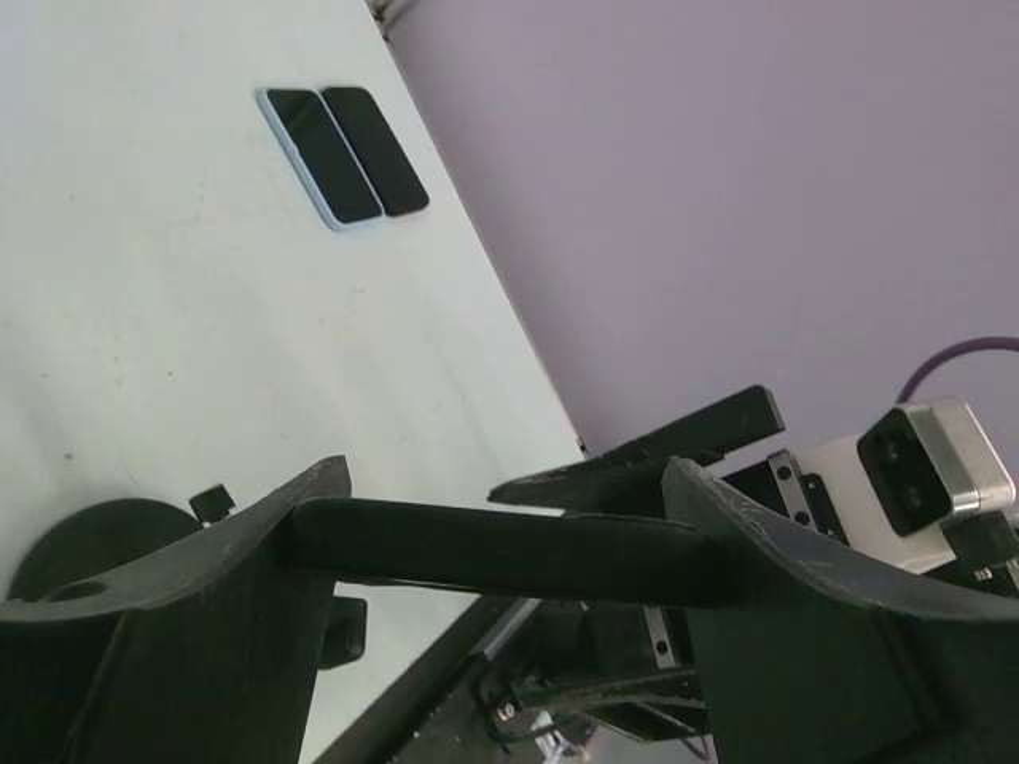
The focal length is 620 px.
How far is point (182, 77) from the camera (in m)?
0.521
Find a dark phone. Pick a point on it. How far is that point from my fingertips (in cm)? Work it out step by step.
Where the fingertips would meet: pixel (507, 461), depth ≈ 14.9 cm
Dark phone: pixel (373, 142), depth ≈ 67.4 cm
Ahead = object depth − fingertip depth = 67.4 − 14.9 = 52.5 cm
Right of the fingertips ≈ -15.2 cm
Down from the fingertips ≈ -28.4 cm
Straight-line distance = √(ahead² + right² + down²) = √(52.5² + (-15.2)² + (-28.4)²) = 61.6 cm
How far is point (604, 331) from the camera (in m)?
0.829
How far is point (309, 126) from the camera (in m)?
0.604
